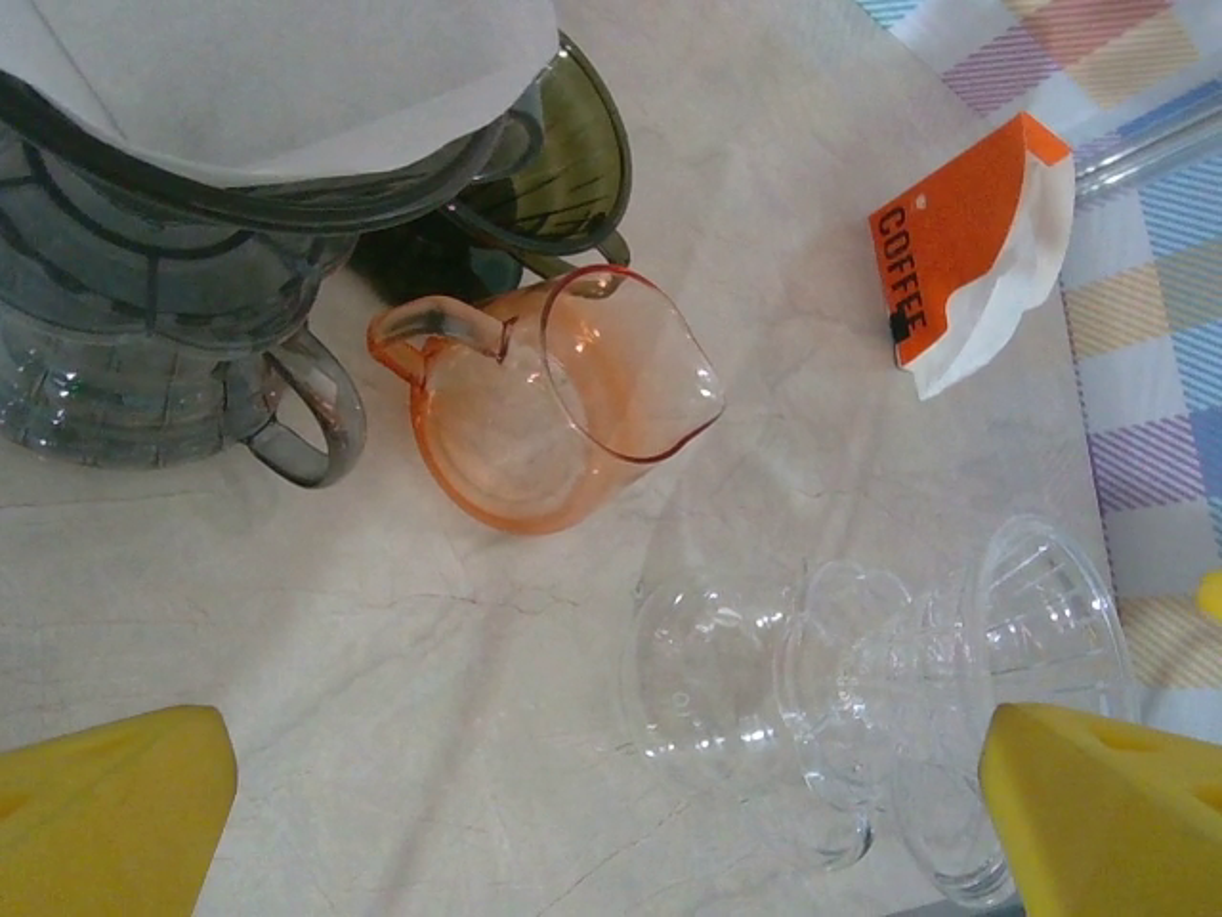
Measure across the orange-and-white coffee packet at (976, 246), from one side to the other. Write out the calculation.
Real size ≈ 11.6 cm
Opposite edges: (930, 176), (1020, 311)
Size in the image = √((1020 − 930)² + (311 − 176)²) = 162 px
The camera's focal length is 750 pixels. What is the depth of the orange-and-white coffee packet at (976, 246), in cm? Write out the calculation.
Depth = focal length × real size ÷ size in the image = 750 × 11.6 ÷ 162 = 53.7 cm
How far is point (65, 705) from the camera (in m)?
0.218
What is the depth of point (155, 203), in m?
0.112
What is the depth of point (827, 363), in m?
0.500
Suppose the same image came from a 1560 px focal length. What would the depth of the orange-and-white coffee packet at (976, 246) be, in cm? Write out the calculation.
Depth = focal length × real size ÷ size in the image = 1560 × 11.6 ÷ 162 = 111.7 cm
